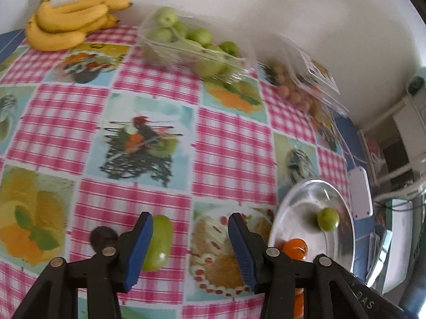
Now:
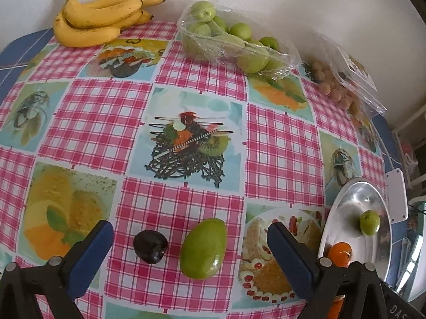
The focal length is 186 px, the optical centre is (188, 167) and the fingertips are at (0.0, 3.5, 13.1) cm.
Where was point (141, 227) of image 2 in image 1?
[97, 223]
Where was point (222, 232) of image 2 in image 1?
[168, 228]
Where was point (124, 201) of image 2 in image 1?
[81, 200]
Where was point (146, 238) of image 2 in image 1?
[101, 233]
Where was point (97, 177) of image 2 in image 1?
[58, 179]
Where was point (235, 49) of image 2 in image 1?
[190, 55]
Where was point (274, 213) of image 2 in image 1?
[223, 211]
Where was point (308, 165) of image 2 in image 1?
[260, 165]
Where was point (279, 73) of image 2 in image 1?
[234, 77]
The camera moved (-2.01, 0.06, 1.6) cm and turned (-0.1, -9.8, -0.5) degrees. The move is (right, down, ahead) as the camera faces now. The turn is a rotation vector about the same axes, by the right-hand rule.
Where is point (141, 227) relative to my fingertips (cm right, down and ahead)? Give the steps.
Match in image 1: (97, 223)
Lens distortion: too large to triangulate
Depth by eye ~ 16.5 cm
Right of the camera ~ -4.4 cm
Down from the camera ~ 5.6 cm
Offset = (right, down, depth) - fingertips = (-4.4, 5.6, 16.5) - (0.0, 3.5, 13.1) = (-4.4, 2.1, 3.4) cm
Between the fingers? no
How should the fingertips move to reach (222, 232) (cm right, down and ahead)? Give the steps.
Match in image 1: (168, 228)
Lens distortion: too large to triangulate
Depth by eye ~ 14.5 cm
Right of the camera ~ 2.7 cm
Down from the camera ~ 5.3 cm
Offset = (right, down, depth) - fingertips = (2.7, 5.3, 14.5) - (0.0, 3.5, 13.1) = (2.7, 1.8, 1.4) cm
Between the fingers? no
